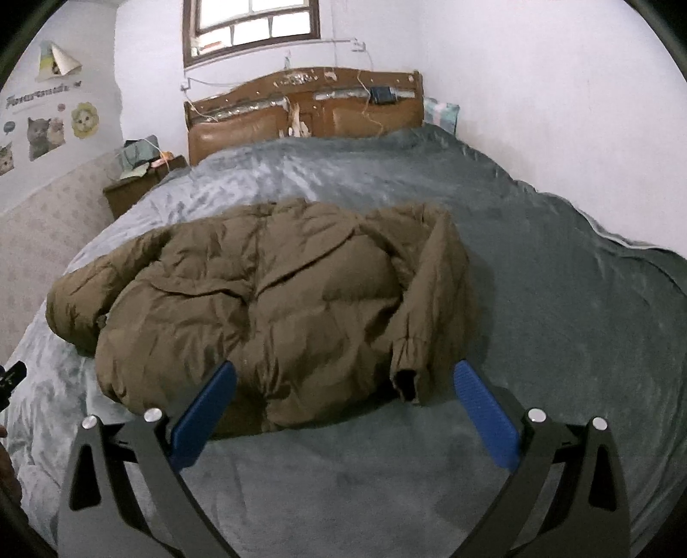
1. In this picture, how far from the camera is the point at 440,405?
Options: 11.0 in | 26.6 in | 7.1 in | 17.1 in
11.0 in
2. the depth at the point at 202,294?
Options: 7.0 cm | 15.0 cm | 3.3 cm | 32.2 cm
32.2 cm
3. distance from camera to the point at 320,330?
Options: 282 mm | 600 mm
282 mm
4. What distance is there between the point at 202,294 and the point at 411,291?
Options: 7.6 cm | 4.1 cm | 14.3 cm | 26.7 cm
26.7 cm
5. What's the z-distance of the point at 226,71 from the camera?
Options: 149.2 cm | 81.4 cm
149.2 cm
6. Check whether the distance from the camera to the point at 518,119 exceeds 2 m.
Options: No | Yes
No
